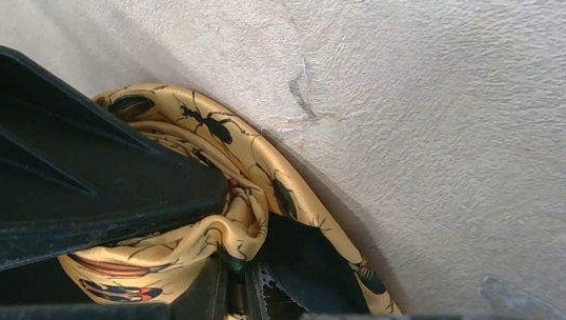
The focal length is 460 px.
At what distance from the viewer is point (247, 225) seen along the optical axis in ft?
0.43

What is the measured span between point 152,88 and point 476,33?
100 mm

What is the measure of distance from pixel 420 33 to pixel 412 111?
1.7 centimetres

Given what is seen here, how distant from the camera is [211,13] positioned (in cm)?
12.4

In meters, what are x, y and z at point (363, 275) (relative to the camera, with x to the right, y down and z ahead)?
(0.021, 0.030, 0.123)

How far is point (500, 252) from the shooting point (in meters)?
0.10

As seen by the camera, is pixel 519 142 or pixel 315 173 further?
pixel 315 173

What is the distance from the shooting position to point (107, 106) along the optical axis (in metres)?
0.15

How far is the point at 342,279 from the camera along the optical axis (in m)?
0.12

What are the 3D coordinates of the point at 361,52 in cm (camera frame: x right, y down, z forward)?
(1.7, -2.4, 10.0)

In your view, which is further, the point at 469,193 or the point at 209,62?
the point at 209,62

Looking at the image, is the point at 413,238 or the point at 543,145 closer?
the point at 543,145

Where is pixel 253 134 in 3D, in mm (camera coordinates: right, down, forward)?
(-9, -8, 133)

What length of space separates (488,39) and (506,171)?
0.03 m

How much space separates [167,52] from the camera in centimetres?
14.7

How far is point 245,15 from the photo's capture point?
0.12 meters

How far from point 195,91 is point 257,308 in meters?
0.08

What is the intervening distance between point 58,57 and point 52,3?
0.03 meters

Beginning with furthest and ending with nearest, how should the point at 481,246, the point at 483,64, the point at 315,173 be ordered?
the point at 315,173 → the point at 481,246 → the point at 483,64

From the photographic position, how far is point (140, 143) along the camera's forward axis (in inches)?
5.29

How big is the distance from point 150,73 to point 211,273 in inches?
3.11

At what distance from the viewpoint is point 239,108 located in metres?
0.14

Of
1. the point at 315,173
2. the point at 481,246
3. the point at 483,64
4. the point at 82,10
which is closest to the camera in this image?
the point at 483,64
